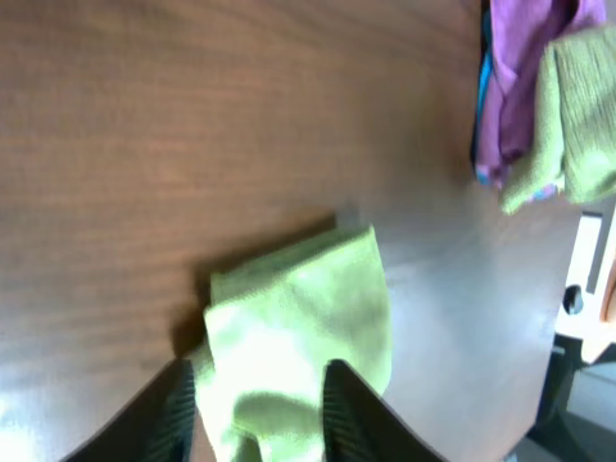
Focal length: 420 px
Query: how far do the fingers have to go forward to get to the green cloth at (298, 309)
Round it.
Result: 13 centimeters
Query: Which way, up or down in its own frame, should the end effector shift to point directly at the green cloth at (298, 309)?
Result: Down
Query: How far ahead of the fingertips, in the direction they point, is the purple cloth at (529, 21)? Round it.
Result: 34 centimeters
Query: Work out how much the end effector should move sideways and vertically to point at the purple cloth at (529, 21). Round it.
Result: Right 24 centimeters, up 8 centimeters
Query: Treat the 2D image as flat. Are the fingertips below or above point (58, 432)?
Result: Above
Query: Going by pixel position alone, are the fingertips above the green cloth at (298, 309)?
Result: No
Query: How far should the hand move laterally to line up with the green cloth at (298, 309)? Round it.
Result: Right 3 centimeters
